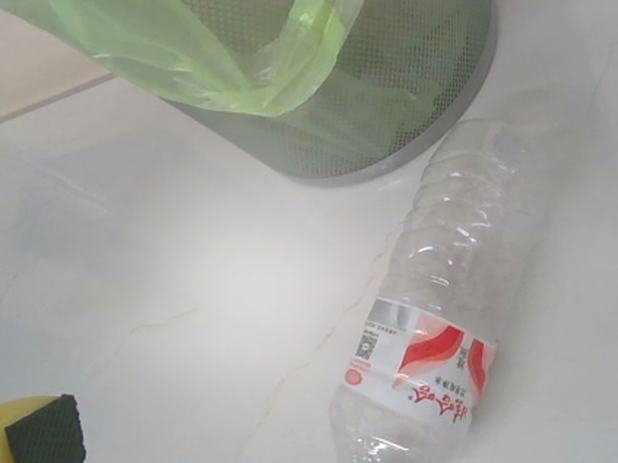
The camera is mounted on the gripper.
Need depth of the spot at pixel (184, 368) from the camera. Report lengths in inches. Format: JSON {"value_in": 16.7}
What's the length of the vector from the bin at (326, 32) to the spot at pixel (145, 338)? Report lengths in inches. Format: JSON {"value_in": 12.0}
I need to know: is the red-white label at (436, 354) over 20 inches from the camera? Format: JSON {"value": false}
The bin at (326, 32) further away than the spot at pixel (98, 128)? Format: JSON {"value": false}
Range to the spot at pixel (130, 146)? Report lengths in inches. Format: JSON {"value_in": 22.9}
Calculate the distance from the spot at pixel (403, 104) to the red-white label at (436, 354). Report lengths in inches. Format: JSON {"value_in": 6.1}
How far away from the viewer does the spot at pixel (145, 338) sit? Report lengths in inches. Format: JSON {"value_in": 18.1}
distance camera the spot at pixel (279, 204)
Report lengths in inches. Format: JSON {"value_in": 17.0}
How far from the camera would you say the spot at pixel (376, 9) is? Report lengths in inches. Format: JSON {"value_in": 11.3}
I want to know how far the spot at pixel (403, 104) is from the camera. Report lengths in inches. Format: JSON {"value_in": 13.3}
